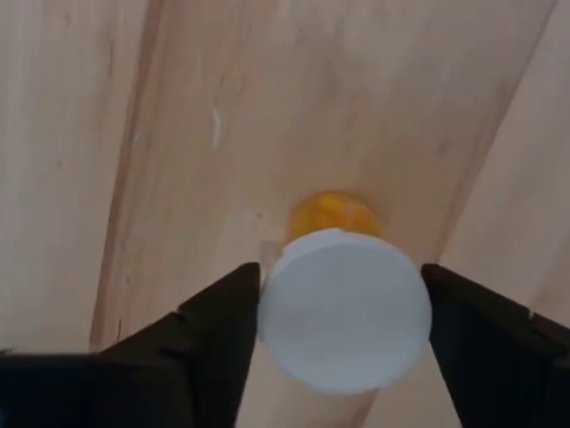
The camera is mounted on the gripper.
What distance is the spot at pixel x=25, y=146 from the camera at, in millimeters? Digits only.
158
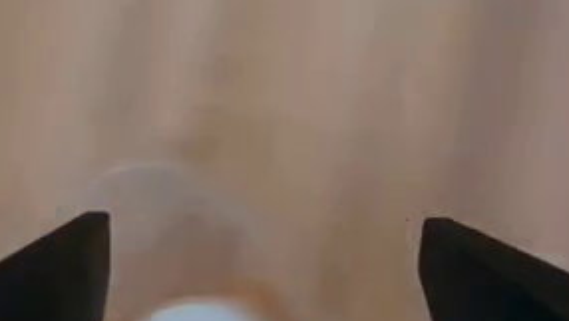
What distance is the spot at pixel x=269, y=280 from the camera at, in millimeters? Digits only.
232
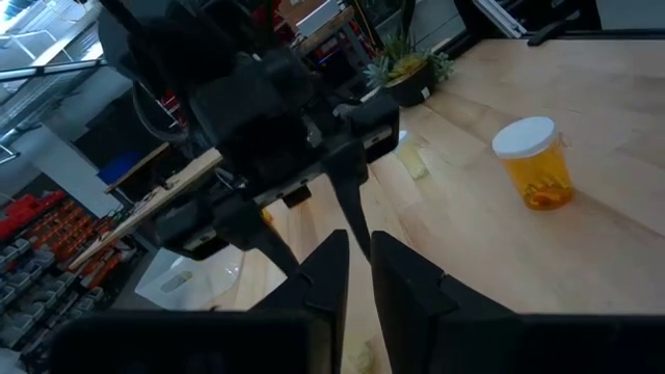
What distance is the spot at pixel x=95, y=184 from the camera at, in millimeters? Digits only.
4448
